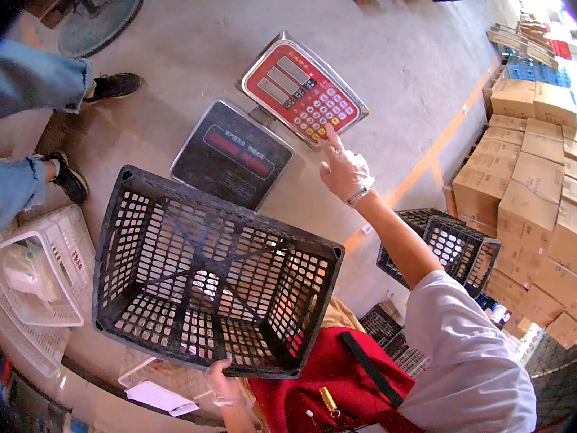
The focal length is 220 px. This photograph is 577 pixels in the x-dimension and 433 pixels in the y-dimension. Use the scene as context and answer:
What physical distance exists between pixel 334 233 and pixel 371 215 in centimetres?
70.7

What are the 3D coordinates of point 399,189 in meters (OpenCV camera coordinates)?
(0.624, -0.151, 1.136)

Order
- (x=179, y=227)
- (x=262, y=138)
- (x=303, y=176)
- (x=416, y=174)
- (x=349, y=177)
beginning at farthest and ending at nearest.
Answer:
(x=416, y=174) > (x=303, y=176) > (x=262, y=138) > (x=179, y=227) > (x=349, y=177)

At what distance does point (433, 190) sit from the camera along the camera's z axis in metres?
1.258

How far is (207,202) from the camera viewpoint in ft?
2.029

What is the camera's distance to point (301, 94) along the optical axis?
386 mm

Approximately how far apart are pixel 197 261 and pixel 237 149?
36.7 cm

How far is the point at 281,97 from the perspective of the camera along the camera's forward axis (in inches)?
15.64

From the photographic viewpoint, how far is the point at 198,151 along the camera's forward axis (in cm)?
64.2

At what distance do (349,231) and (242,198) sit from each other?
0.616 meters

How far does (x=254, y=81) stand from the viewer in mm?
375

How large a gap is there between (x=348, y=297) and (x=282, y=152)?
99.6cm

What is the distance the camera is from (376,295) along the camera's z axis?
1.353 m

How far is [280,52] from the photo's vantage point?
1.066 feet

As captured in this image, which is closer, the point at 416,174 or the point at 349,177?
the point at 349,177

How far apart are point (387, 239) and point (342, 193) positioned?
0.404 ft

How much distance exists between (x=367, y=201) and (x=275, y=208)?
55.6 cm

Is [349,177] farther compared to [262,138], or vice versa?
[262,138]

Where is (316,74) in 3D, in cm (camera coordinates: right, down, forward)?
(5.1, -26.7, 35.2)

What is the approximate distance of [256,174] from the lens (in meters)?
0.721

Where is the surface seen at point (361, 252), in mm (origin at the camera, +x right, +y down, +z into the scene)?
(405, 200, 1182)

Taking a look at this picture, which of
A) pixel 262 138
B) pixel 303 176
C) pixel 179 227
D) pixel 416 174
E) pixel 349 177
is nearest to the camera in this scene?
pixel 349 177
